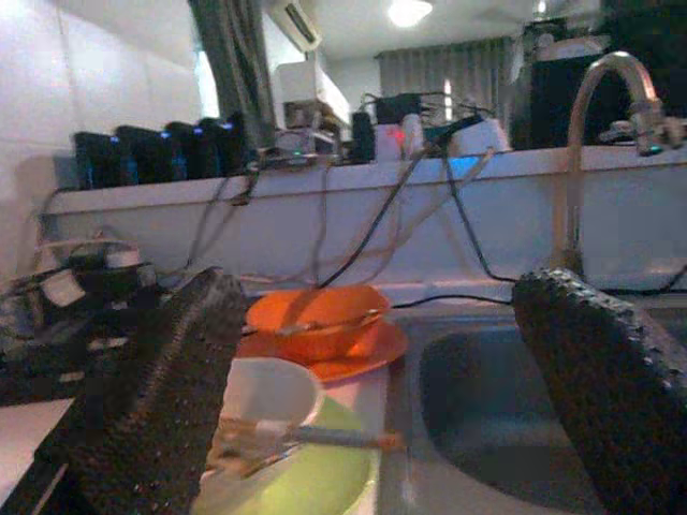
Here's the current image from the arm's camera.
Which is at less depth: the spot at x=89, y=258 or the spot at x=123, y=449? spot at x=123, y=449
Which is at less depth: the spot at x=551, y=232 or the spot at x=653, y=138? spot at x=653, y=138
Which is at less depth: the spot at x=41, y=346 or the spot at x=442, y=292? spot at x=41, y=346
